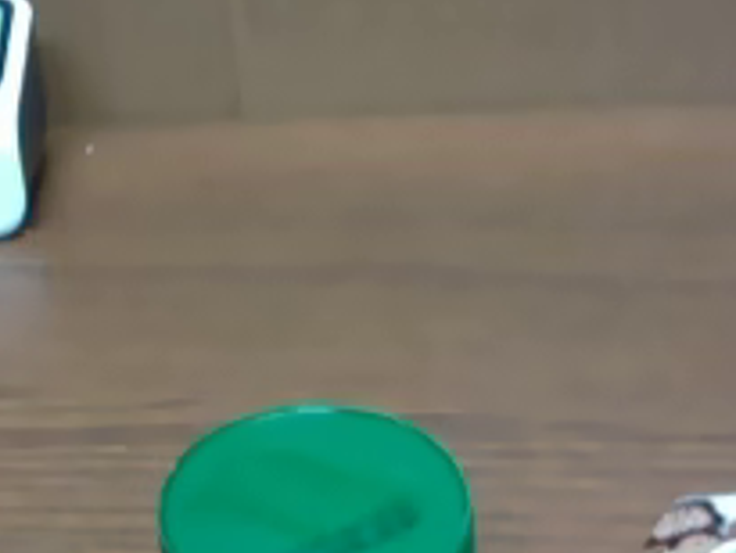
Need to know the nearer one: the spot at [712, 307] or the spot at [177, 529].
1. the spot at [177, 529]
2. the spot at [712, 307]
1.
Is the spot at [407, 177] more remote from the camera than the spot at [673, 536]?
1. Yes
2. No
1.
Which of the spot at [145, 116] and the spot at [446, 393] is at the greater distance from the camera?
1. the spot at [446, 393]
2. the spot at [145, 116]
2.
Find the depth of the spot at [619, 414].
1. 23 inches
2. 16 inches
2.
